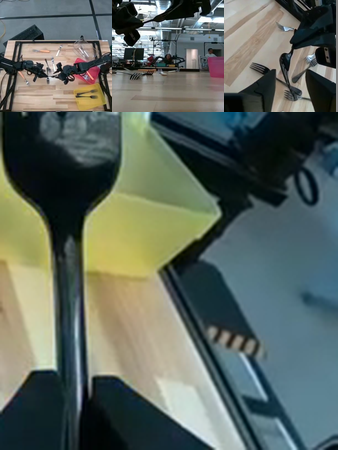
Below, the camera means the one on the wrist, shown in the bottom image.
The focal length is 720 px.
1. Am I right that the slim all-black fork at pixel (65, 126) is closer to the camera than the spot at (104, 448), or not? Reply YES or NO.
NO
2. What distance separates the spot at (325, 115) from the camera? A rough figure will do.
It's about 75 cm away.
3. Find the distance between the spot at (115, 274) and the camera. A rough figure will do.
It's about 48 cm away.
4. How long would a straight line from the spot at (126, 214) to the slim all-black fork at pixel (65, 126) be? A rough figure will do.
Just about 32 cm.
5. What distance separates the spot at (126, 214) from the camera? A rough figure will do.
That's 43 cm.
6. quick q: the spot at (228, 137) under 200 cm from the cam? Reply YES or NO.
YES
